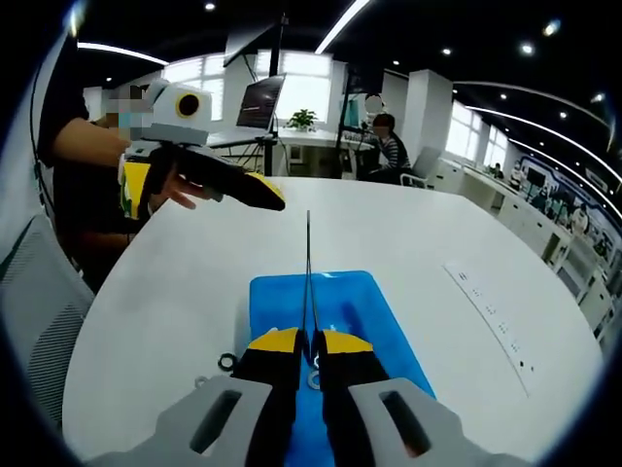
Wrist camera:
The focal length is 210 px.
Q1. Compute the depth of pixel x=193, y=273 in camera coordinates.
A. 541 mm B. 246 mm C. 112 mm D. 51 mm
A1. B.

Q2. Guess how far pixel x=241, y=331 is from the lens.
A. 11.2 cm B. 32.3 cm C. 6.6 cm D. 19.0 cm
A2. D.

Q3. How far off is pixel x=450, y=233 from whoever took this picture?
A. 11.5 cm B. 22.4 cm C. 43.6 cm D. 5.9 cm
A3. C.

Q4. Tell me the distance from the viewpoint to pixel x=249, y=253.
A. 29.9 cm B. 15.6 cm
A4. A.

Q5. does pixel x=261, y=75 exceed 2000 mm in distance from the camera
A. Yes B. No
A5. A.

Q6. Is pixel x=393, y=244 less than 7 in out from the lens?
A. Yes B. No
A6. B.

